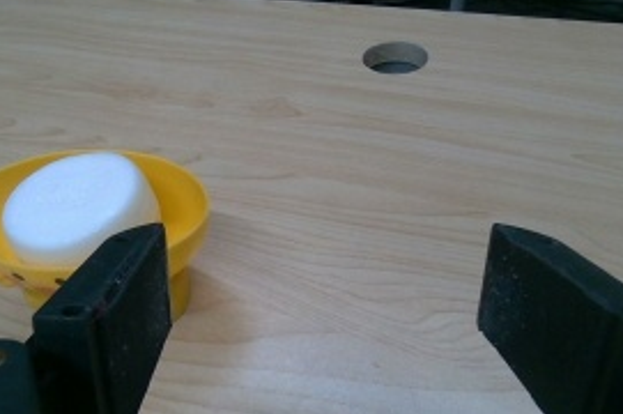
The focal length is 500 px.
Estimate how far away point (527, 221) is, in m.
0.26
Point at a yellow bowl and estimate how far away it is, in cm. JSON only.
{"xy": [182, 196], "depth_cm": 23.5}
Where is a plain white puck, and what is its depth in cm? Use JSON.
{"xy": [83, 198], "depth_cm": 21.5}
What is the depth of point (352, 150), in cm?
31.6
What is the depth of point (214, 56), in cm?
41.8
